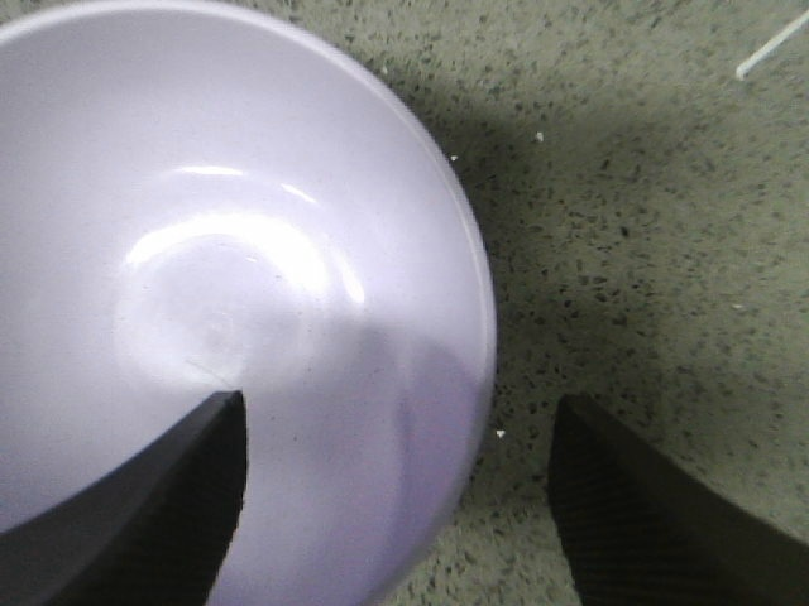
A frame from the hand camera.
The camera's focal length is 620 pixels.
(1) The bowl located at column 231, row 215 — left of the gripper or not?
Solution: yes
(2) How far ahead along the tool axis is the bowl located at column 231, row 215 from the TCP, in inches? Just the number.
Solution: 2.6
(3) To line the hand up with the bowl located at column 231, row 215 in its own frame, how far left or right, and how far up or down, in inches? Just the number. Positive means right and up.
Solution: (-1.8, 1.1)
